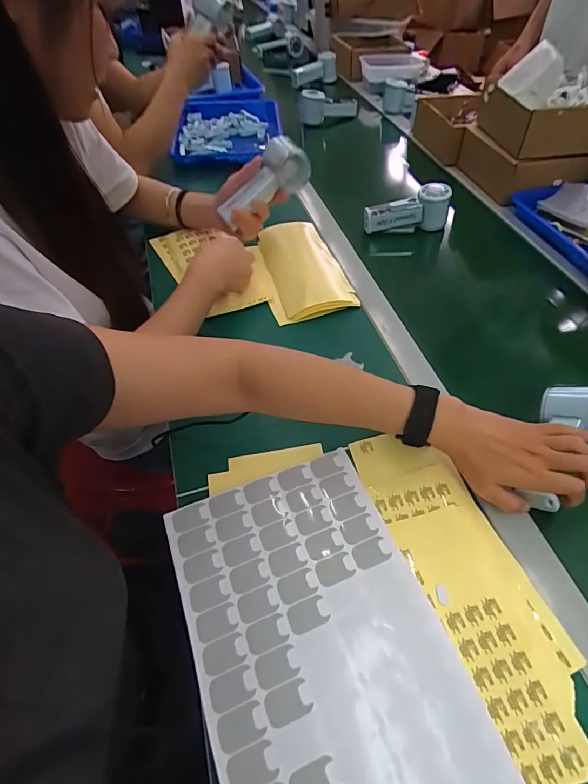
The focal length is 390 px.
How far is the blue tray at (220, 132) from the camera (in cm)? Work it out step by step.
Edge pixels: (175, 137), (282, 131)
Actual span ~ 25.6 cm
Apparent span = sqrt((282 - 175)**2 + (137 - 131)**2) = 107 px
Depth = focal length * actual span / apparent span = 390 * 25.6 / 107 = 93.3 cm
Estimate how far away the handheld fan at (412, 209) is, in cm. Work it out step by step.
Edge pixels: (363, 212), (449, 208)
Actual span ~ 15.5 cm
Apparent span = sqrt((449 - 363)**2 + (212 - 208)**2) = 86 px
Depth = focal length * actual span / apparent span = 390 * 15.5 / 86 = 70.3 cm
